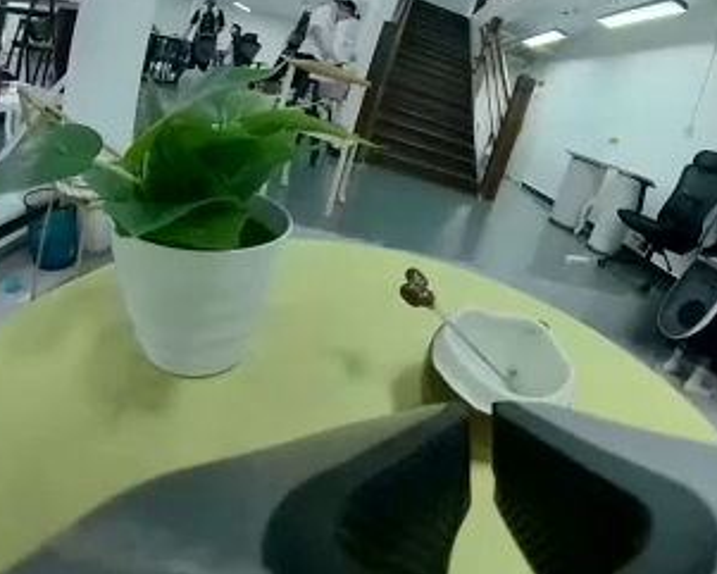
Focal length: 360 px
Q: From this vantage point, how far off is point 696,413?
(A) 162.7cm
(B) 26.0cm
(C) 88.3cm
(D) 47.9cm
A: (B)
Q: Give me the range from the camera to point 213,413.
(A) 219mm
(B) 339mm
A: (A)
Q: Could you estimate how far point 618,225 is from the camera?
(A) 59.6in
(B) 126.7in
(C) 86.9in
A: (C)
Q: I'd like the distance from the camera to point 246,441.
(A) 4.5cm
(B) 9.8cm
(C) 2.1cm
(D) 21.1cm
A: (D)
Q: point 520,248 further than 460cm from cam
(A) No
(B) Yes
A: (A)
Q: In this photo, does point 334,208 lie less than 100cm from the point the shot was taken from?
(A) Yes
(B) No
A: (B)
